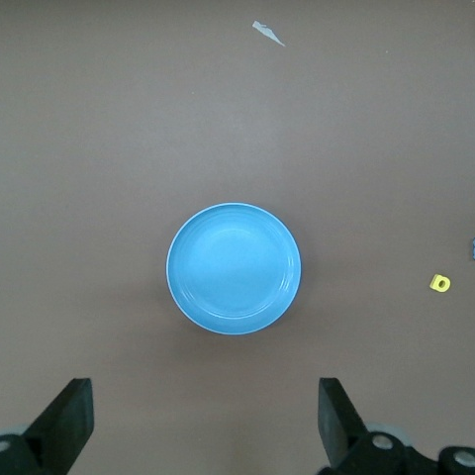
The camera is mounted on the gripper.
Is the closest approach of the TCP's axis to the blue plate near (234, 268) within 0.046 meters? Answer: Yep.
What distance along the pointing axis separates the jaws from the blue plate near (234, 268)? Tell me briefly. Answer: Still 0.420 meters.
